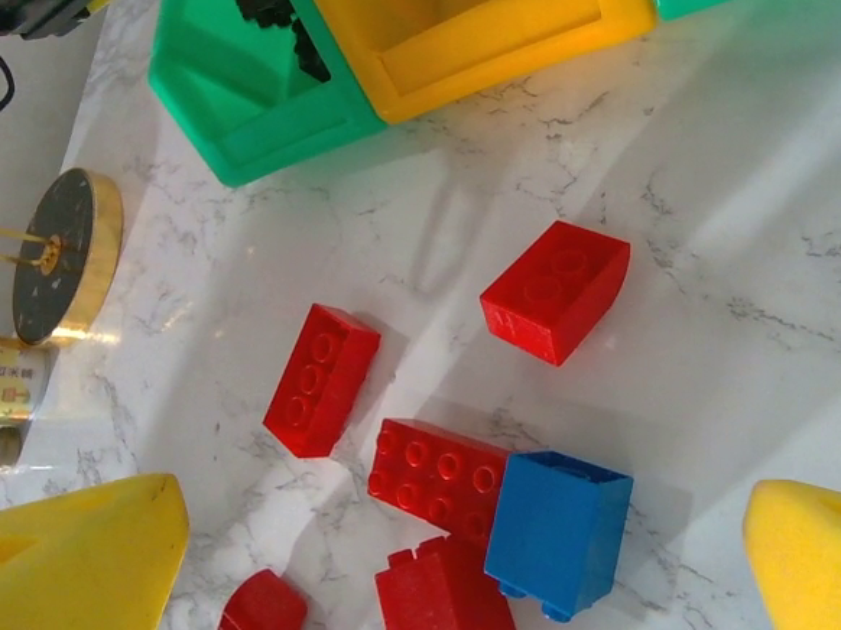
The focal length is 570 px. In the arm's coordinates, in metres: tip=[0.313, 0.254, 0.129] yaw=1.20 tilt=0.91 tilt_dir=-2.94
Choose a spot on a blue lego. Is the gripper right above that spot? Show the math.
Blue lego: at (557, 529)
Going straight down, the gripper lands at: (670, 484)
Offset right in the picture ≈ -0.025 m
Offset up in the picture ≈ -0.012 m
Picture right, in the arm's axes = (cos(yaw), sin(yaw)) = (cos(1.20), sin(1.20)) = (0.362, 0.932)
Picture up, in the arm's axes = (-sin(yaw), cos(yaw)) = (-0.932, 0.362)
Move = offset right · picture right + offset up · picture up = -0.025 · (0.362, 0.932) + (-0.012) · (-0.932, 0.362) = (0.002, -0.028) m
New position = tip + move = (0.313, 0.254) + (0.002, -0.028) = (0.315, 0.226) m
Distance to move = √(0.002² + (-0.028)²) = 0.028 m
Lined up (within 0.02 m)? 0.028 ≥ 0.02, so no
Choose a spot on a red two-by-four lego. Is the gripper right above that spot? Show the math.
Red two-by-four lego: at (427, 468)
Going straight down, the gripper lands at: (670, 484)
Offset right in the picture ≈ -0.083 m
Offset up in the picture ≈ 0.004 m
Picture right, in the arm's axes = (cos(yaw), sin(yaw)) = (cos(1.20), sin(1.20)) = (0.362, 0.932)
Picture up, in the arm's axes = (-sin(yaw), cos(yaw)) = (-0.932, 0.362)
Move = offset right · picture right + offset up · picture up = -0.083 · (0.362, 0.932) + 0.004 · (-0.932, 0.362) = (-0.034, -0.076) m
New position = tip + move = (0.313, 0.254) + (-0.034, -0.076) = (0.279, 0.178) m
Distance to move = √((-0.034)² + (-0.076)²) = 0.083 m
Lined up (within 0.02 m)? 0.083 ≥ 0.02, so no
